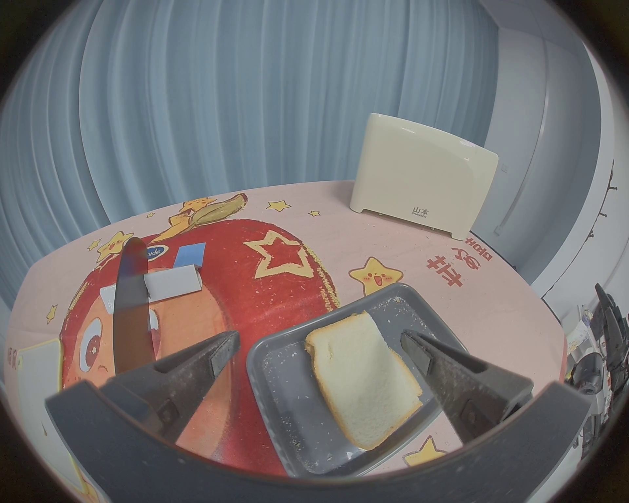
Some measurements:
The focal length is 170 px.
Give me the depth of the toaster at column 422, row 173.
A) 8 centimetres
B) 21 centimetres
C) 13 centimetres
B) 21 centimetres

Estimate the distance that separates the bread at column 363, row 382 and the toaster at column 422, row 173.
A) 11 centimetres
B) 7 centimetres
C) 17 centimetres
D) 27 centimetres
D) 27 centimetres

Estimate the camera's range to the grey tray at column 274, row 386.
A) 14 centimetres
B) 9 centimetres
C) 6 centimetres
B) 9 centimetres

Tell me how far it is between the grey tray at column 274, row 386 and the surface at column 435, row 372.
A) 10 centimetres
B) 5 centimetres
A) 10 centimetres

